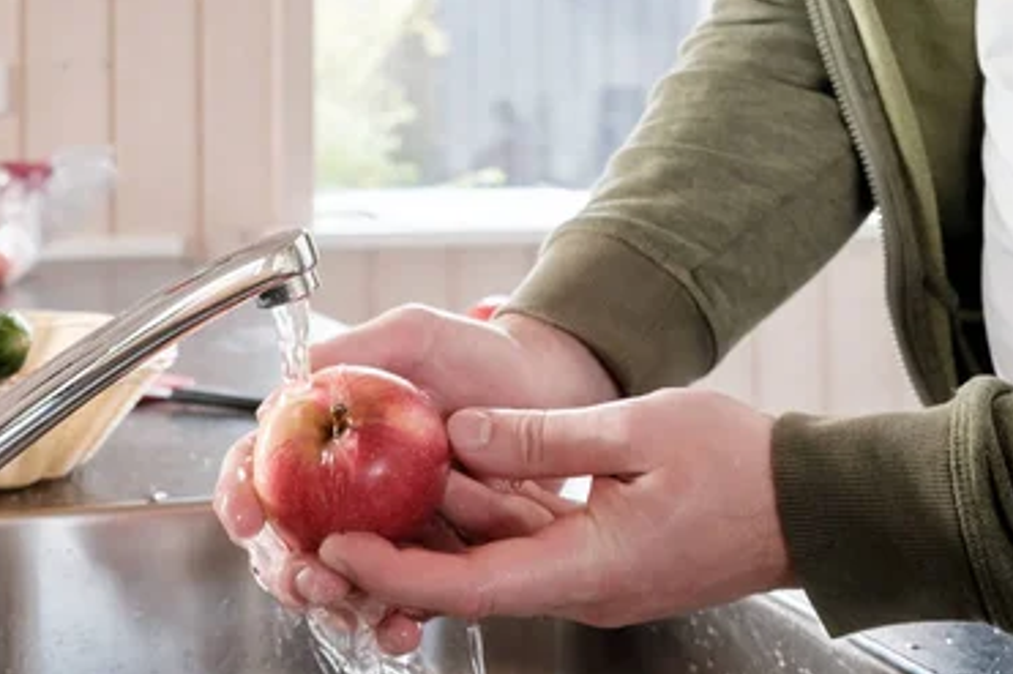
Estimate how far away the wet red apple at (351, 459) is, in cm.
88.1
